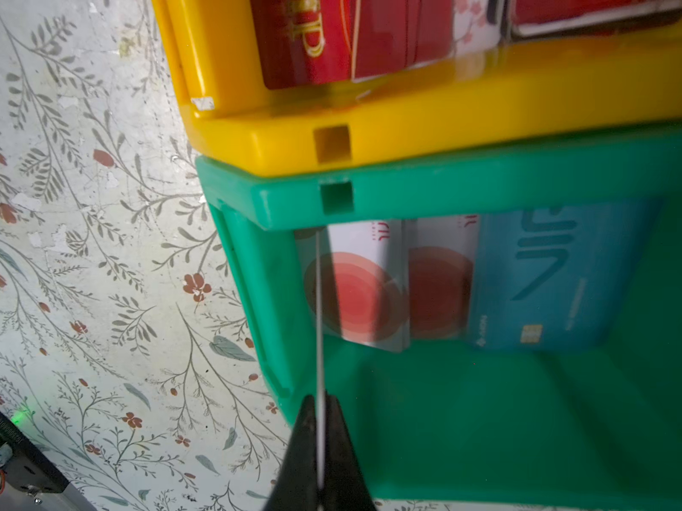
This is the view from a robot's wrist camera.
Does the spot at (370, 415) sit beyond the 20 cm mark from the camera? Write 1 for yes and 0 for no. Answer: 0
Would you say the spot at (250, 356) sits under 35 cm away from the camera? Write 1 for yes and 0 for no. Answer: 1
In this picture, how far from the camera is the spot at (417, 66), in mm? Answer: About 106 mm.
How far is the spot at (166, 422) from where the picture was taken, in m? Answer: About 0.241 m.
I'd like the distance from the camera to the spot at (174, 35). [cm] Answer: About 8.2 cm.
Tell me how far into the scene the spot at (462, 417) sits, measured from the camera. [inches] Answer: About 5.0 in.
